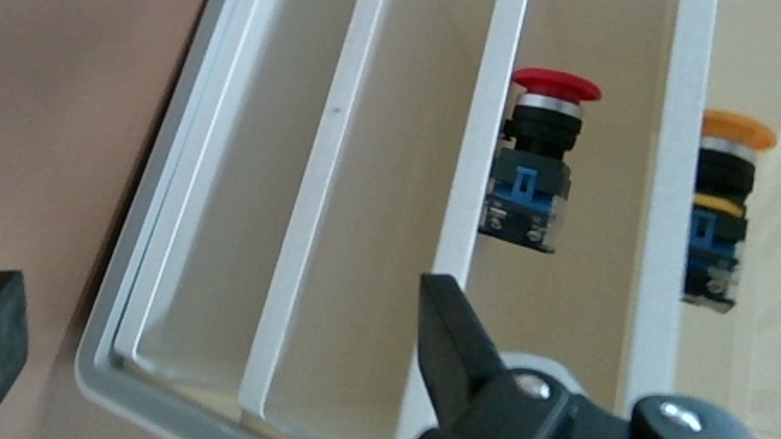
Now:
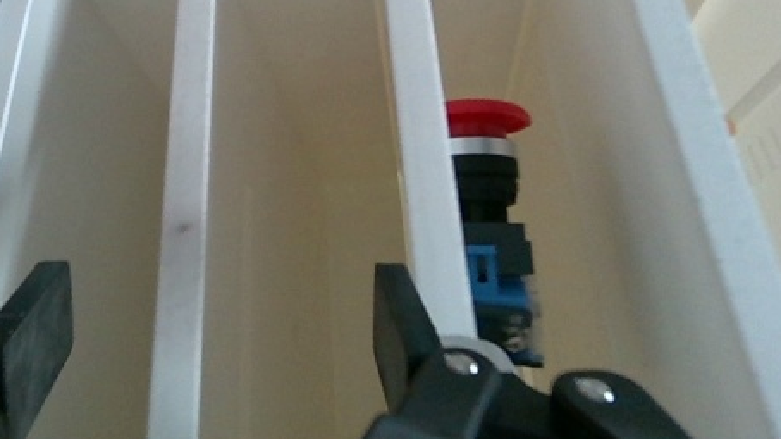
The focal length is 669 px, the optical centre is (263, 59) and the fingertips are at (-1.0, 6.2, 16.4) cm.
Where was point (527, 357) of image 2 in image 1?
[542, 246]
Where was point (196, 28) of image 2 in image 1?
out of view
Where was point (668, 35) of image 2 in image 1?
[689, 57]
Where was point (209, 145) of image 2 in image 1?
[364, 64]
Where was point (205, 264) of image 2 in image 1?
[347, 134]
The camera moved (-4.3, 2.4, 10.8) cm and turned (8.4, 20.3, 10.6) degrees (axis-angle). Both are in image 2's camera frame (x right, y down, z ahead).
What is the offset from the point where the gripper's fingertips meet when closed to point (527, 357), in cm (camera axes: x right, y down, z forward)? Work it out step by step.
Match in image 1: (542, 246)
Lens distortion: small
Without the rotation = (542, 246) rotated by (-8.4, -20.3, -10.6) degrees = (334, 303)
Shift in x = 334 - 527 = -193 px
Pixels from centre = 334 - 263 = 71 px
Depth = (focal length * move right - pixels from centre * move ahead) / shift = (669 * (-4.3) - 71 * 10.8) / (-193) = (-2876.7 - 766.8) / (-193) = -3643.5 / (-193) = 18.9 cm
Right of the camera = (x - centre x) * depth / focal length = (527 - 263) * 18.9 / 669 = 7.5 cm
Down from the camera = (y - centre y) * depth / focal length = (357 - 59) * 18.9 / 669 = 8.4 cm
Offset = (right, down, depth) - fingertips = (7.5, 8.4, 18.9) - (-1.0, 6.2, 16.4) = (8.5, 2.2, 2.5) cm
Between the fingers? no
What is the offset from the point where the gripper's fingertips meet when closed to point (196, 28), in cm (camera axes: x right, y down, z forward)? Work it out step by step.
Match in image 1: out of view, so can't triangulate
Estimated depth: about 21.3 cm
Right of the camera = (x - centre x) * depth / focal length = (196 - 263) * 21.3 / 669 = -2.1 cm
Down from the camera = (y - centre y) * depth / focal length = (28 - 59) * 21.3 / 669 = -1.0 cm
Offset = (right, down, depth) - fingertips = (-2.1, -1.0, 21.3) - (-1.0, 6.2, 16.4) = (-1.1, -7.2, 4.9) cm
Between the fingers? no
